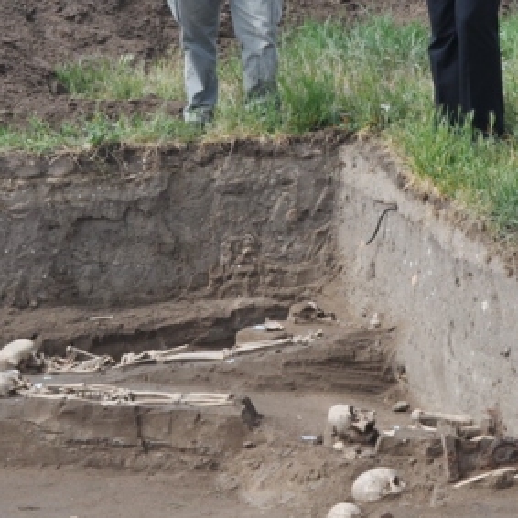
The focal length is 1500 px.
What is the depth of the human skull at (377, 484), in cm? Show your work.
Edge pixels: (350, 493), (400, 476)
Physical size ≈ 21.0 cm
Apparent size = √((400 - 350)² + (493 - 476)²) = 53 px
Depth = focal length · physical size / apparent size = 1500 · 21.0 / 53 = 594.3 cm
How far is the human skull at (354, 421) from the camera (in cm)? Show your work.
Edge pixels: (325, 423), (376, 423)
Physical size ≈ 21.7 cm
Apparent size = 376 - 325 = 51 px
Depth = focal length · physical size / apparent size = 1500 · 21.7 / 51 = 638.2 cm
